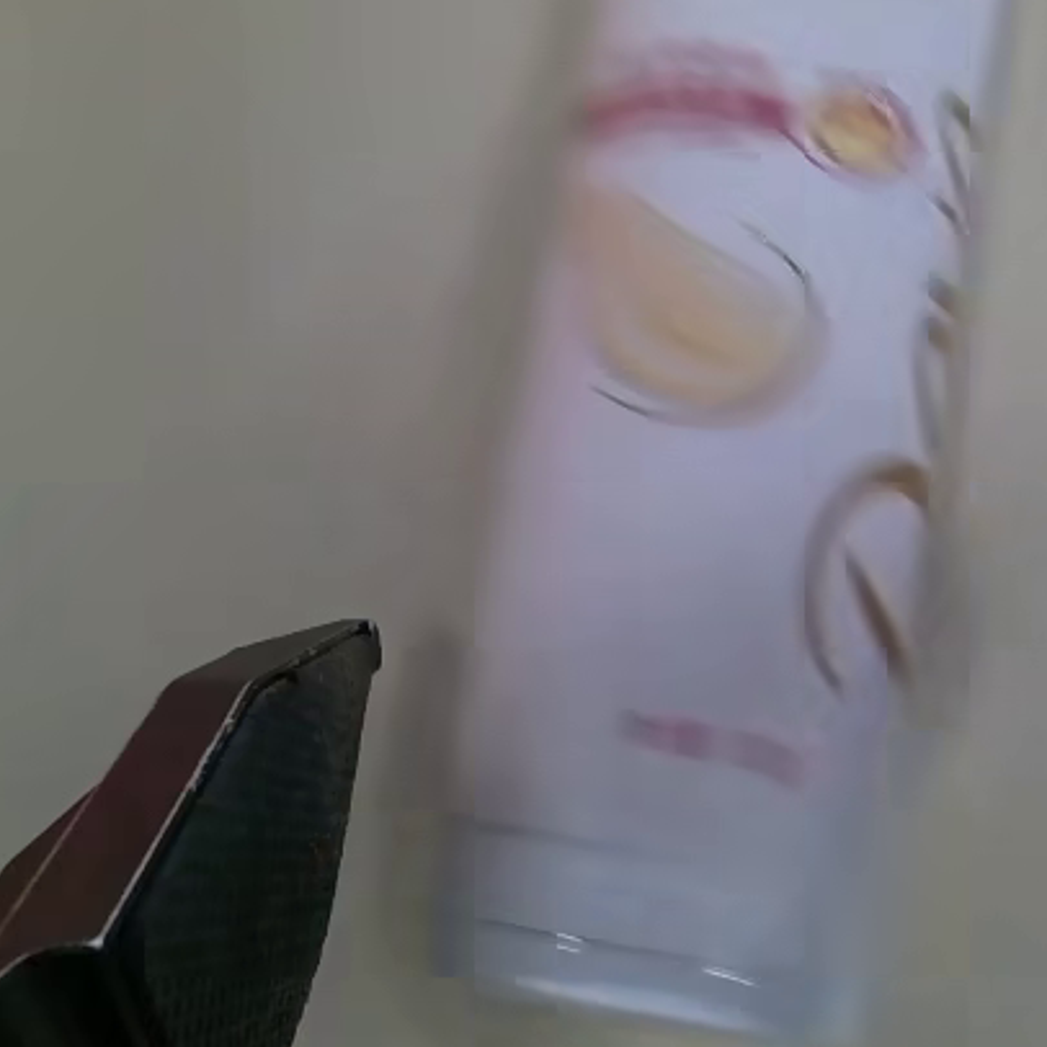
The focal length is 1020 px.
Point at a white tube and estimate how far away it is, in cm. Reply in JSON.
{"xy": [700, 604], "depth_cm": 10.3}
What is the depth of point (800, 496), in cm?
10.7
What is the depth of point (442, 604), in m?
0.111
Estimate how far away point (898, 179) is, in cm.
11.8
